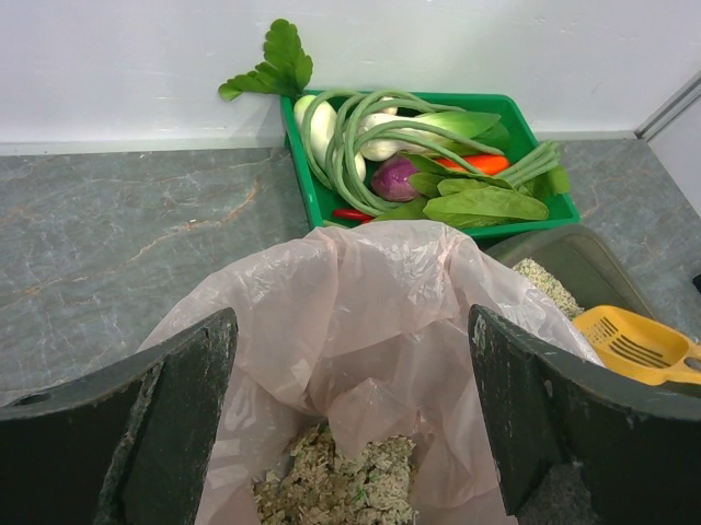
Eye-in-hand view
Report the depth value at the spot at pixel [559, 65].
The camera is separated from the spot at pixel [559, 65] by 651 mm.
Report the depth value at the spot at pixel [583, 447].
The camera is separated from the spot at pixel [583, 447] by 76 mm.
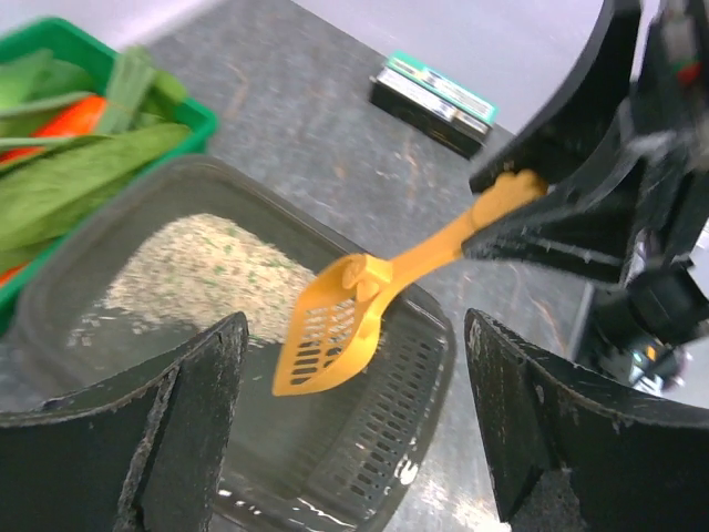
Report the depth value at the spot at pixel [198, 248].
The camera is separated from the spot at pixel [198, 248] by 463 mm.
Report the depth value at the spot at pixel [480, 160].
The camera is separated from the spot at pixel [480, 160] by 664 mm.
